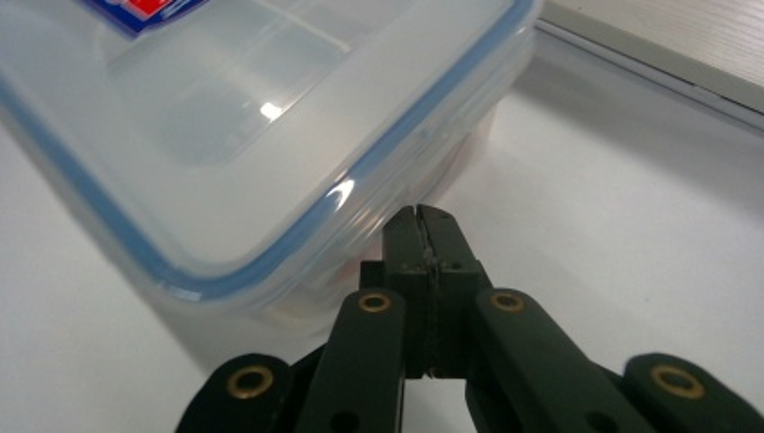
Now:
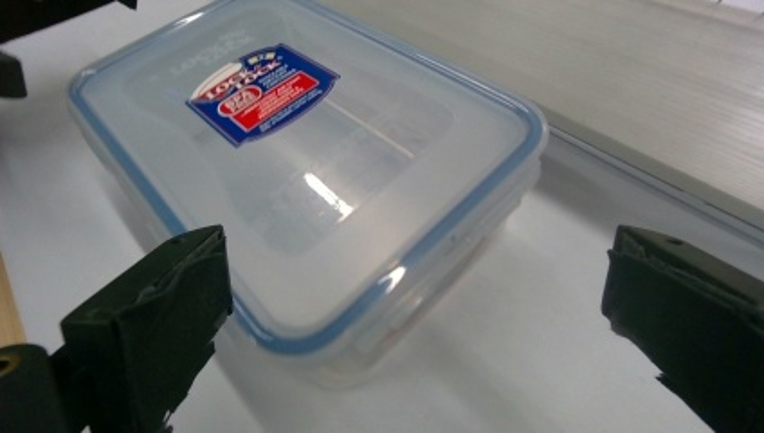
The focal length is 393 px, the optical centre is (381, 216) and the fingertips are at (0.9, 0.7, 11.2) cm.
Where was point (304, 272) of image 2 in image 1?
[226, 192]
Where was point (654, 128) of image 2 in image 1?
[663, 13]
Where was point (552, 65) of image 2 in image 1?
out of view
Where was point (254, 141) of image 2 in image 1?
[154, 31]
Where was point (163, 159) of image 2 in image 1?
[41, 64]
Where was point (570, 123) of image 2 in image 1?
[563, 12]
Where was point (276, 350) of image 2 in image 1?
[192, 295]
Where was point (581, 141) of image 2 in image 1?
[576, 36]
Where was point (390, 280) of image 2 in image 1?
[339, 192]
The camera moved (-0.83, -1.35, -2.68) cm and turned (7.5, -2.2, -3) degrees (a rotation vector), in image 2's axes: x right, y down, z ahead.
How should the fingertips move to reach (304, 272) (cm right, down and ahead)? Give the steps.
Match in image 1: (226, 192)
Lens distortion: small
With the camera's turn undone = (226, 192) rotated by (-7.5, 2.2, 3) degrees = (243, 236)
Shift in x = 243 - 304 = -61 px
Pixels from centre = 243 - 381 = -138 px
Depth = (focal length × move right - pixels from centre × move ahead) / shift = (393 × (-0.83) - (-138) × (-2.68)) / (-61) = (-326.19 - 369.84) / (-61) = -696.03 / (-61) = 11.4 cm
Right of the camera = (x - centre x) × depth / focal length = (304 - 381) × 11.4 / 393 = -2.2 cm
Down from the camera = (y - centre y) × depth / focal length = (272 - 216) × 11.4 / 393 = 1.6 cm
Offset = (right, down, depth) - fingertips = (-2.2, 1.6, 11.4) - (0.9, 0.7, 11.2) = (-3.1, 0.9, 0.2) cm
Between the fingers? maybe
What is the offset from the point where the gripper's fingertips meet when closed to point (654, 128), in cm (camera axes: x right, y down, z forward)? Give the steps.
Match in image 1: (663, 13)
Lens distortion: small
With the camera's turn undone = (663, 13) rotated by (-7.5, 2.2, 3) degrees = (679, 84)
Shift in y = 84 - 128 = -44 px
Pixels from centre = 84 - 216 = -132 px
Depth = (focal length × move down - pixels from centre × move ahead) / shift = (393 × (-1.35) - (-132) × (-2.68)) / (-44) = (-530.55 - 353.76) / (-44) = -884.31 / (-44) = 20.1 cm
Right of the camera = (x - centre x) × depth / focal length = (654 - 381) × 20.1 / 393 = 14.0 cm
Down from the camera = (y - centre y) × depth / focal length = (128 - 216) × 20.1 / 393 = -4.5 cm
Offset = (right, down, depth) - fingertips = (14.0, -4.5, 20.1) - (0.9, 0.7, 11.2) = (13.1, -5.2, 8.9) cm
Between the fingers? no
